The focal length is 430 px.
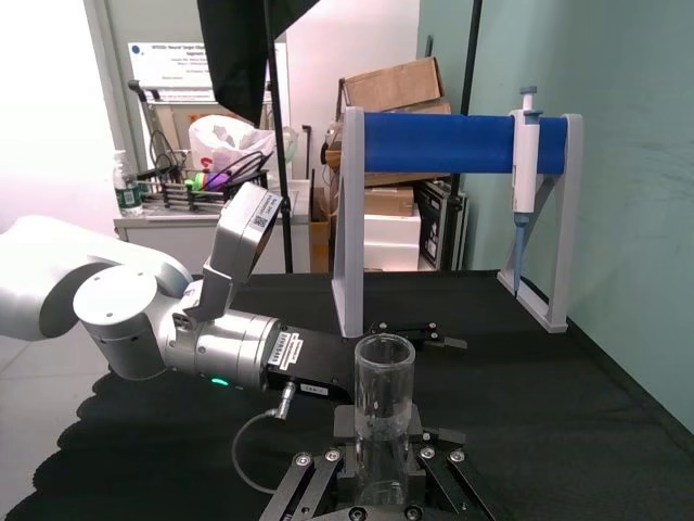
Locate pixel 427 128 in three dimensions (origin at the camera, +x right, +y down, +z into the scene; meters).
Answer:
(0.091, -0.164, 0.505)

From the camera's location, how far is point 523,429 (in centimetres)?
42.0

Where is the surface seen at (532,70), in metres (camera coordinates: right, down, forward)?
(0.513, -0.557, 1.196)

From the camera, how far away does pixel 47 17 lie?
2.301 m

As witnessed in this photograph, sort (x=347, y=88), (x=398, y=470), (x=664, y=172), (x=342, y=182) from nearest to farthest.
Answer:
(x=398, y=470) < (x=342, y=182) < (x=664, y=172) < (x=347, y=88)

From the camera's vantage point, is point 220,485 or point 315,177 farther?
point 315,177

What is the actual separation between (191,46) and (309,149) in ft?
2.918

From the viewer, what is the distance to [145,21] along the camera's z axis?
2.379 meters

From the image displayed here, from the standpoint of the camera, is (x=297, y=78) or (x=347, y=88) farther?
(x=297, y=78)

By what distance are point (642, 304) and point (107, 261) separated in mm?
912

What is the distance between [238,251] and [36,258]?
0.223 m

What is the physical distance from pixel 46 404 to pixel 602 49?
6.177ft

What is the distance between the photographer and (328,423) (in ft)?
1.361

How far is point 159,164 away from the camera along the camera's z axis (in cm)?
144.3

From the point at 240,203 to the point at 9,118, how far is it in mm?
3106

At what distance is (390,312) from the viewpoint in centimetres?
62.1

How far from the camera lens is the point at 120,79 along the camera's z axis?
8.056 feet

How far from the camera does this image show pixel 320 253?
2245mm

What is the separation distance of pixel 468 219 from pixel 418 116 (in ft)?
4.193

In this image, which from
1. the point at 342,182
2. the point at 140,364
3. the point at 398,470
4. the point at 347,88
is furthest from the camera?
the point at 347,88

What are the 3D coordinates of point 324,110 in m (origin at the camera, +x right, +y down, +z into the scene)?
(-0.159, -0.939, 2.545)

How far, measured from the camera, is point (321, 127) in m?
2.585

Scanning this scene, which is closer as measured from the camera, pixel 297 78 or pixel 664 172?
pixel 664 172
